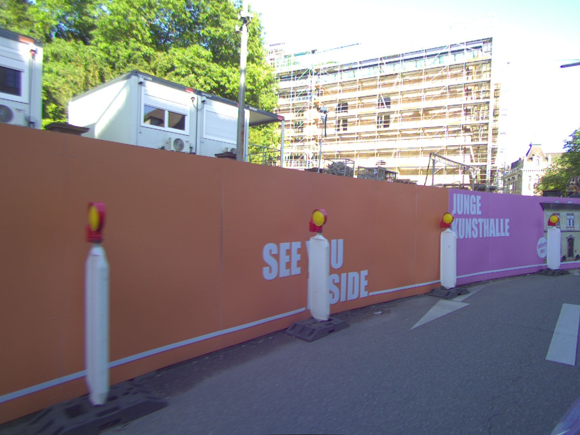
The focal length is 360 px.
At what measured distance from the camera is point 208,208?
148 inches

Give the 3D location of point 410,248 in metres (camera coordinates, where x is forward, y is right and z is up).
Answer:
(6.34, 2.15, -0.54)

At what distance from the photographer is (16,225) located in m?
2.55

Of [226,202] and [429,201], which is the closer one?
[226,202]

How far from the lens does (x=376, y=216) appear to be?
19.0ft

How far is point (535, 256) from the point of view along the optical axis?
9116mm

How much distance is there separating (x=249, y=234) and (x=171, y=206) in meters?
0.99

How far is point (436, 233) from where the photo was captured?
6.83 meters

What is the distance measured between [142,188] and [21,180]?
2.85ft

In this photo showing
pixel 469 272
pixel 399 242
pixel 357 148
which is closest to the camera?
pixel 399 242

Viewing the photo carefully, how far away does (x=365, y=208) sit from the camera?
5.63m

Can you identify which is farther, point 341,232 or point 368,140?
point 368,140

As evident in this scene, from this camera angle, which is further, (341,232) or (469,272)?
(469,272)

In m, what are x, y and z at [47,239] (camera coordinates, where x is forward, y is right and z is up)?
(2.70, -1.76, -0.16)

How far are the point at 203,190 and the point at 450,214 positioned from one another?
5051mm

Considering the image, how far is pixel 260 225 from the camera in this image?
13.9 feet

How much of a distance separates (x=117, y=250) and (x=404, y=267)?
186 inches

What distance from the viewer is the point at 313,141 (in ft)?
151

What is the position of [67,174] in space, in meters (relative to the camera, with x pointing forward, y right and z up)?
(2.79, -1.68, 0.31)

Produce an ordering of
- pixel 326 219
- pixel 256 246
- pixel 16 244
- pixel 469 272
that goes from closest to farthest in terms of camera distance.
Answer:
1. pixel 16 244
2. pixel 256 246
3. pixel 326 219
4. pixel 469 272

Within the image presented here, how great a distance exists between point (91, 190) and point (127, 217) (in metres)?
0.36

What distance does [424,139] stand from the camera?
39174 mm

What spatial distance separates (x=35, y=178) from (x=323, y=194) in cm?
333
